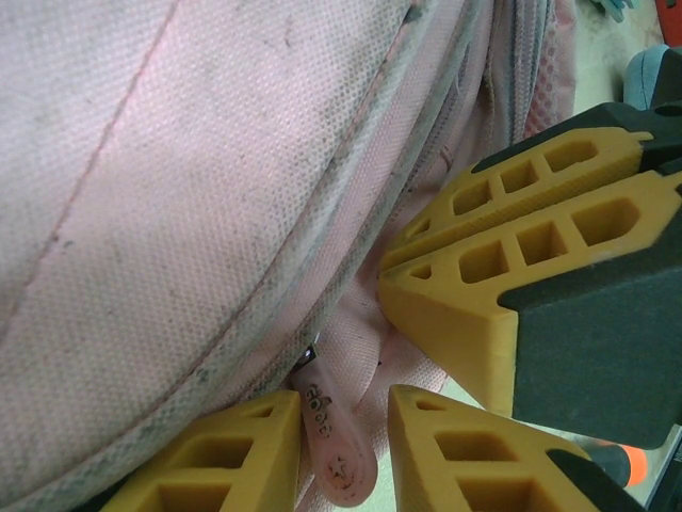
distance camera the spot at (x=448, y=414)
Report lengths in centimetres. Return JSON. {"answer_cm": 7.6}
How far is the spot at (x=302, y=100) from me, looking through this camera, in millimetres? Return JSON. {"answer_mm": 71}
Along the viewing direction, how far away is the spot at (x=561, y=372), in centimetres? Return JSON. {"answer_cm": 8.1}
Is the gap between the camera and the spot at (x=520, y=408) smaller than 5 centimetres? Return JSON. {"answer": false}
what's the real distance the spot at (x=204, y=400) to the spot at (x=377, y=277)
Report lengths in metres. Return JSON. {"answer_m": 0.059}
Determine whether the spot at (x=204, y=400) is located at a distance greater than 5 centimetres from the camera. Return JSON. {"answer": true}
